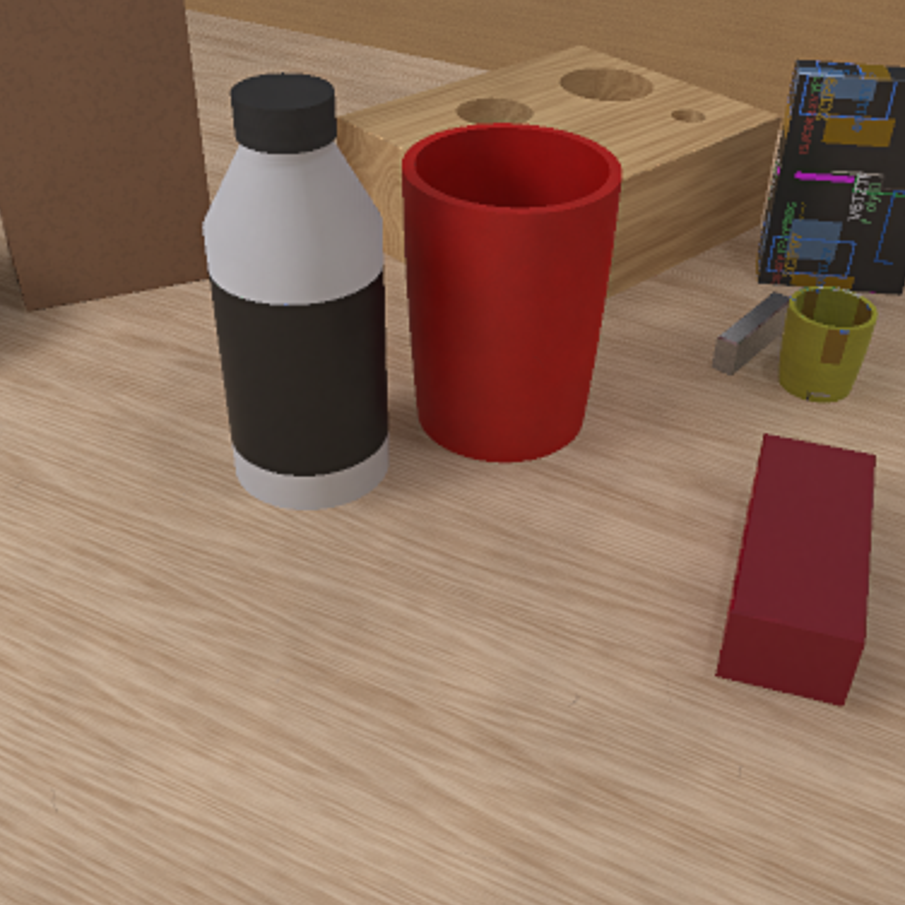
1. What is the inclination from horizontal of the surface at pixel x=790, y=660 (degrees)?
90
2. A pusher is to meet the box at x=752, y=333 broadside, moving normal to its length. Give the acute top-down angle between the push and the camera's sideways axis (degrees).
39
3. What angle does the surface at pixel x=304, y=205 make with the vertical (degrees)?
29
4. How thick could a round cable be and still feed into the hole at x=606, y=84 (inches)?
1.9
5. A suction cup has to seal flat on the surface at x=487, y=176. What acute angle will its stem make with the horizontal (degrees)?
1
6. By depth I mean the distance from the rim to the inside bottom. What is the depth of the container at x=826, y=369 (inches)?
1.0
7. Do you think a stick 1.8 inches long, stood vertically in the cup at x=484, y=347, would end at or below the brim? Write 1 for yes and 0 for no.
1
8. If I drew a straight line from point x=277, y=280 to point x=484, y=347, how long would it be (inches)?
3.1
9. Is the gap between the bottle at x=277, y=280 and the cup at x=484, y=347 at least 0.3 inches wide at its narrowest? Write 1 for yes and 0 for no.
1
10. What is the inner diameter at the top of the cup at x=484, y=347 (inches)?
2.6
